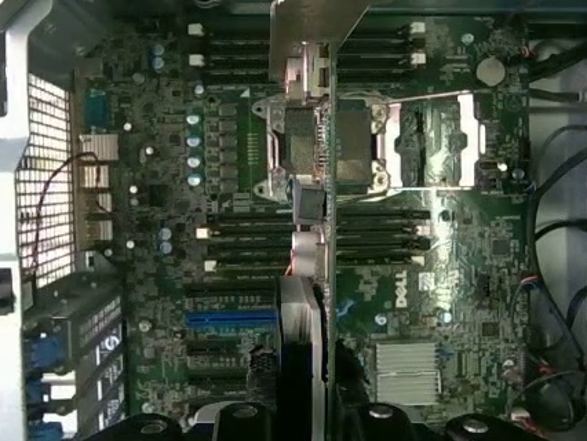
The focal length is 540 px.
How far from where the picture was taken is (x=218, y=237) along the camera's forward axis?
37.0cm

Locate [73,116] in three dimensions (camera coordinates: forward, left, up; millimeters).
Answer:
(331, 136, 65)

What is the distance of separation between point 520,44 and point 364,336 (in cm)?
23.2

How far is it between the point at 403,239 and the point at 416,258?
0.064 ft

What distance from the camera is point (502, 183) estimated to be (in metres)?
0.383

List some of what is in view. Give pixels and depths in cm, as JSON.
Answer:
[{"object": "processor socket", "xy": [354, 144], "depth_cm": 37.3}, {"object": "motherboard", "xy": [157, 188], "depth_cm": 36.8}]

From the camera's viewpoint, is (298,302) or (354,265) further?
(354,265)

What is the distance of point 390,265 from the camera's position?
1.250ft

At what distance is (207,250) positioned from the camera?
357mm

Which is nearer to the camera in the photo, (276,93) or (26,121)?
(26,121)

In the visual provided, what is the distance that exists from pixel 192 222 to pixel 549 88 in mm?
278

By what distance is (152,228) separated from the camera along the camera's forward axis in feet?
1.219

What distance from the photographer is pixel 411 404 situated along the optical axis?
0.385 meters

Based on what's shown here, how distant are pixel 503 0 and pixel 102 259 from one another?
31.4 centimetres

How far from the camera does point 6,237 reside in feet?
0.721

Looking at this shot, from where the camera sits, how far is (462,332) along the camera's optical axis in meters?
0.388

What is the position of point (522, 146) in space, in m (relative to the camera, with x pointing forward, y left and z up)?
(0.383, -0.161, 0.052)

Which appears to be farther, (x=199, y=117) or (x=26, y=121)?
(x=199, y=117)
